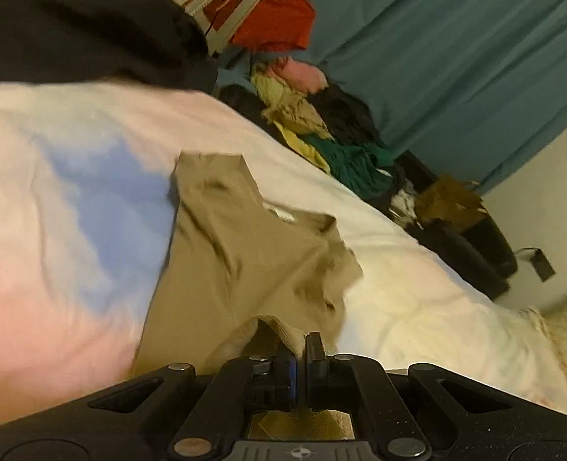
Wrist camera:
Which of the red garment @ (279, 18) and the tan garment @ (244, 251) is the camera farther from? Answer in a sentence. Checking the red garment @ (279, 18) against the tan garment @ (244, 251), the farther from the camera turns out to be the red garment.
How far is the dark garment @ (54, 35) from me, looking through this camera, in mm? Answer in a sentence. The dark garment @ (54, 35) is at a depth of 340 millimetres.
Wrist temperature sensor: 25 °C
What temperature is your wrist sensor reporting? 25 °C
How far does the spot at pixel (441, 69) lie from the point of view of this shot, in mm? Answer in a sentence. The spot at pixel (441, 69) appears at a camera distance of 1511 millimetres.
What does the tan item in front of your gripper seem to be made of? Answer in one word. Fabric
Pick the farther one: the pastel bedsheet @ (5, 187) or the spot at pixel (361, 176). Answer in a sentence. Of the pair the pastel bedsheet @ (5, 187) and the spot at pixel (361, 176), the one farther out is the spot at pixel (361, 176).
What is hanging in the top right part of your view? It looks like a blue-grey curtain.
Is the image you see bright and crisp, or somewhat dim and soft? The image is somewhat dim and soft, with a warm tint over the scene.
